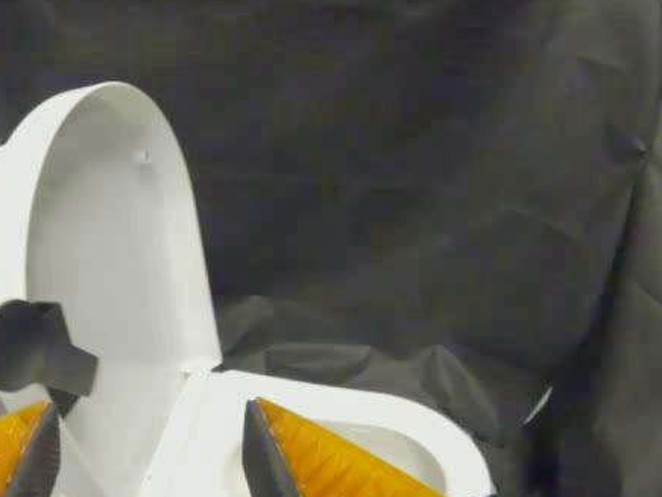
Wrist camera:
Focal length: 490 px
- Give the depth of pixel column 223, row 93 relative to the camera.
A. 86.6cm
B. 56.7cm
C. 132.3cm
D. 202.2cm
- A. 86.6cm
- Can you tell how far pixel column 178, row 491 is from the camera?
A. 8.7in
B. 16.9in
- B. 16.9in
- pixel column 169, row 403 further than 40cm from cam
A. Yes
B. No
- A. Yes
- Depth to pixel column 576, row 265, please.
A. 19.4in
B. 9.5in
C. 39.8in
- C. 39.8in
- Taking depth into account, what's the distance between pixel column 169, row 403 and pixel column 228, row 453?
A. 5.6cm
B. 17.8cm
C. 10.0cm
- C. 10.0cm
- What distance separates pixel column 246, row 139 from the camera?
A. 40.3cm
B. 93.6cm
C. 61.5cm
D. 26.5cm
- B. 93.6cm
